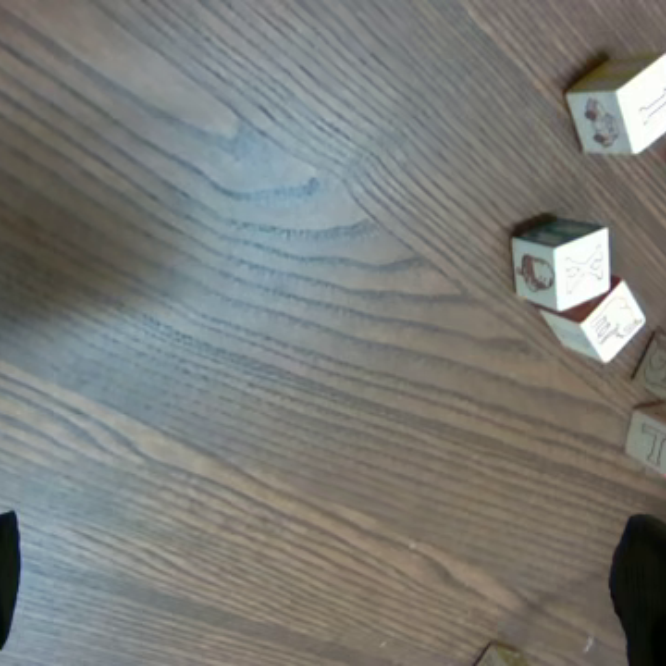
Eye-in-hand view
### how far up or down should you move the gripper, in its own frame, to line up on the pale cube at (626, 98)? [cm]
5.1 centimeters up

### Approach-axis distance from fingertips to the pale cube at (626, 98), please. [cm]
19.7 centimeters

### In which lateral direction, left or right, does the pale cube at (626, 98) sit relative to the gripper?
right

